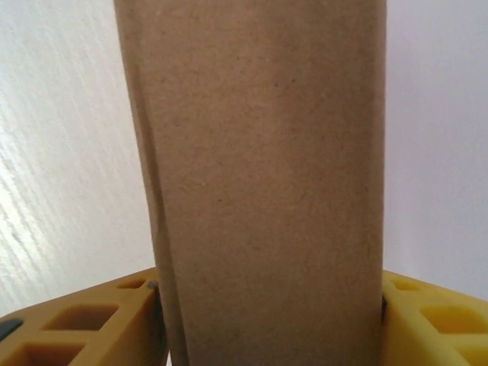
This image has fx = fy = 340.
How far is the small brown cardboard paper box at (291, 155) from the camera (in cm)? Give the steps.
Real size ≈ 4.2 cm
Edge pixels: (139, 155), (383, 155)
Size in pixels = 383 - 139 = 244 px
Distance from the camera = focal length × real size / size in pixels = 340 × 4.2 / 244 = 5.9 cm
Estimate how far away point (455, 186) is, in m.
0.197
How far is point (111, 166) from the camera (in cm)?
14.9
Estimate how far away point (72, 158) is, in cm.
14.5
